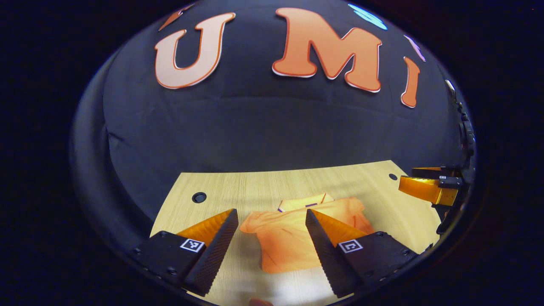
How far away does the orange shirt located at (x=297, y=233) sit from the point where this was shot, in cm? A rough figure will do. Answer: 31 centimetres
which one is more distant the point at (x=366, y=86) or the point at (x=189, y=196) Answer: The point at (x=189, y=196)
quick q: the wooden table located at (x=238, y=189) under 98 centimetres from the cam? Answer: Yes
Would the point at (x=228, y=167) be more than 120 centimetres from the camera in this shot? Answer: No
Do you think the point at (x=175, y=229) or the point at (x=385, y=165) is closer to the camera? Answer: The point at (x=175, y=229)
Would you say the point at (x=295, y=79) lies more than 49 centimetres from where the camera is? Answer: No
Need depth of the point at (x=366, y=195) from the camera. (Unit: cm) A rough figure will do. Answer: 41 centimetres
